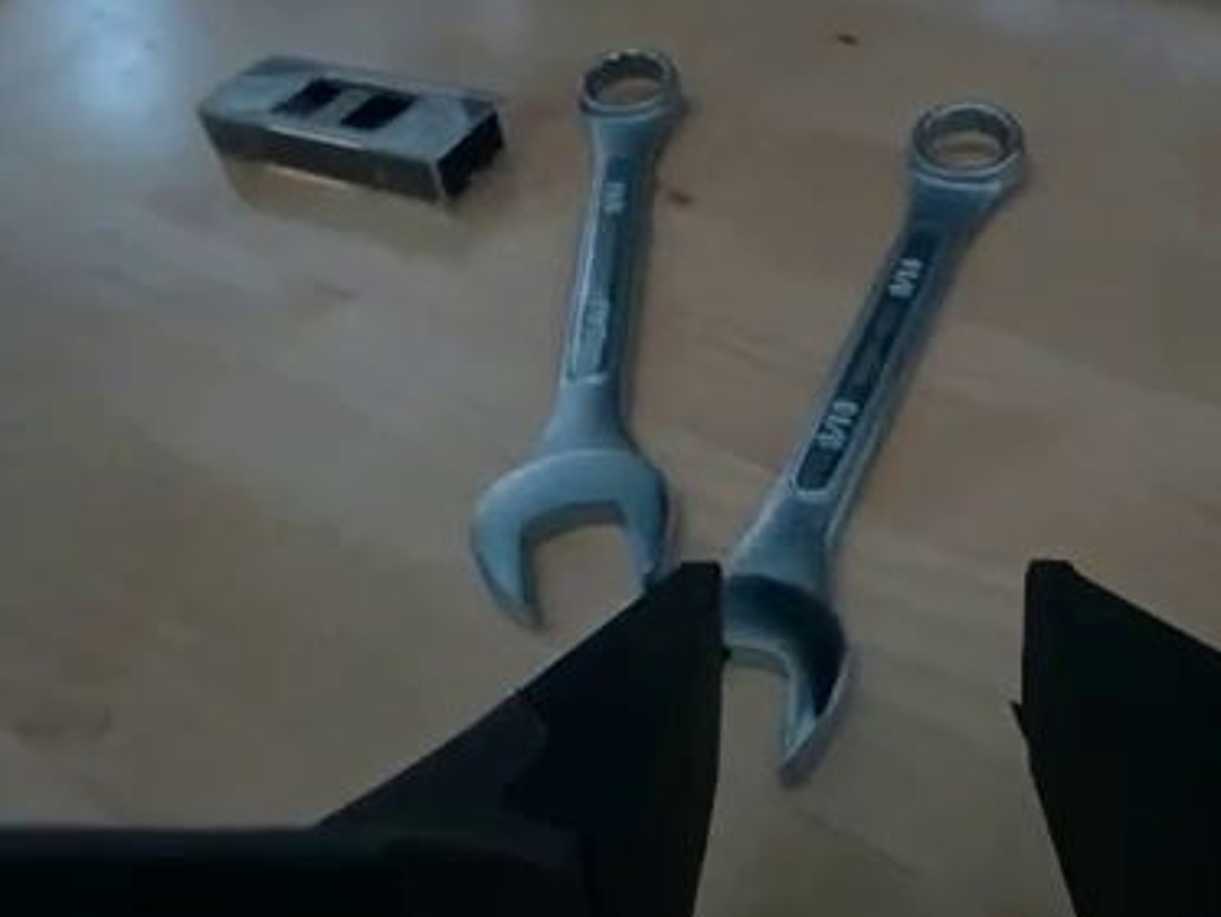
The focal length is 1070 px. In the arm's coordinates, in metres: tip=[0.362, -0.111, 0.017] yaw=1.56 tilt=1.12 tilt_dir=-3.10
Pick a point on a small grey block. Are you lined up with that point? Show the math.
Small grey block: pixel (351, 126)
Where the gripper would land, going straight down: (882, 736)
Error right in the picture: about -0.101 m
Error up in the picture: about 0.137 m
Picture right, in the arm's axes = (cos(yaw), sin(yaw)) = (cos(1.56), sin(1.56)) = (0.011, 1.000)
Picture up, in the arm's axes = (-sin(yaw), cos(yaw)) = (-1.000, 0.011)
Move = error right * picture right + error up * picture up = -0.101 * (0.011, 1.000) + 0.137 * (-1.000, 0.011) = (-0.138, -0.099) m
Target = tip + move = (0.362, -0.111) + (-0.138, -0.099) = (0.224, -0.210) m
Distance to move = sqrt((-0.138)^2 + (-0.099)^2) = 0.170 m
Lined up (within 0.02 m)? 0.170 >= 0.02, so no
